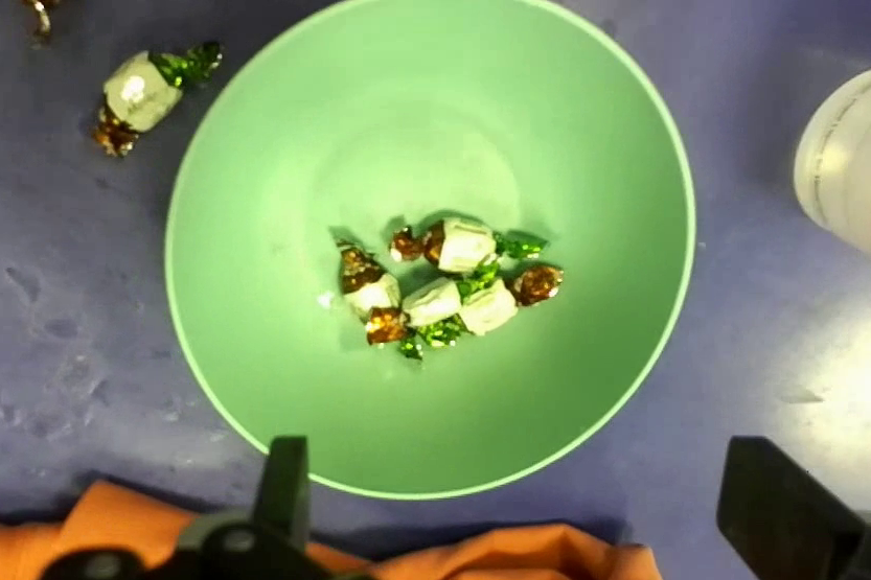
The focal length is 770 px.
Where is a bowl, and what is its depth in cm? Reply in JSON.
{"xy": [426, 172], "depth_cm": 29.5}
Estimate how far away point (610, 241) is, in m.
0.286
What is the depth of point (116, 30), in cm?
26.6
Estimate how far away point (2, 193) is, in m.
0.287
